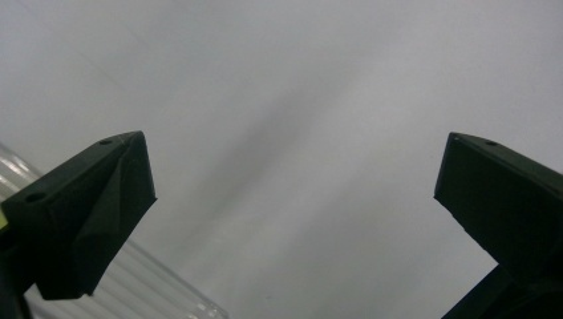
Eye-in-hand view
- Who is nearer to the camera, the spot at 335,32 or the spot at 347,275?
(A) the spot at 347,275
(B) the spot at 335,32
- (B)
- Is the spot at 483,33 more remote from the camera than the spot at 454,141?
(A) No
(B) Yes
- (B)
- How far is the spot at 171,126 from where the picture was taken?
(A) 278 mm
(B) 435 mm
(C) 680 mm
(D) 178 mm
- (D)
- Give me the depth of the spot at 420,88.
(A) 187 mm
(B) 372 mm
- (A)
- I want to know how far the spot at 410,67 is from the camera.
(A) 279 mm
(B) 121 mm
(C) 184 mm
- (C)
